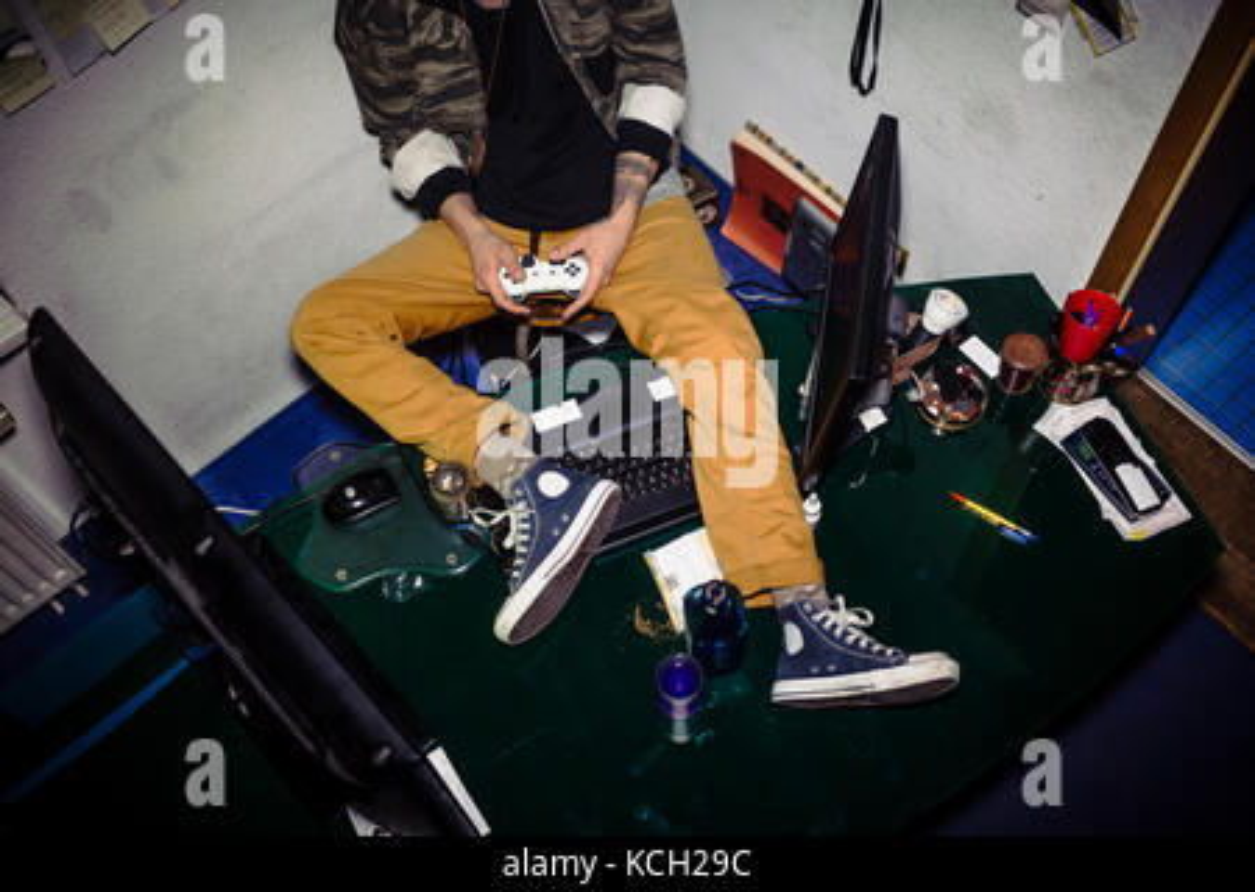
Q: Do you think the small container @ (679, 692) or the game controller @ (548, 277) is closer to the camera?
A: The small container.
Q: What is the depth value of the point at (1189, 754)?
A: 1.79 metres.
Q: From the viewpoint of this shot, is the point at (375, 288) under 1 metre away? (Y/N)
A: N.
Q: In the actual world, the game controller @ (548, 277) is how far from the small container @ (679, 692)?
A: 0.81 metres.
Q: What is the depth value of the point at (971, 154)?
A: 1.82 metres.
Q: In three-dimensional space, how far apart are the point at (570, 296) and the point at (375, 288)?
A: 0.33 metres.
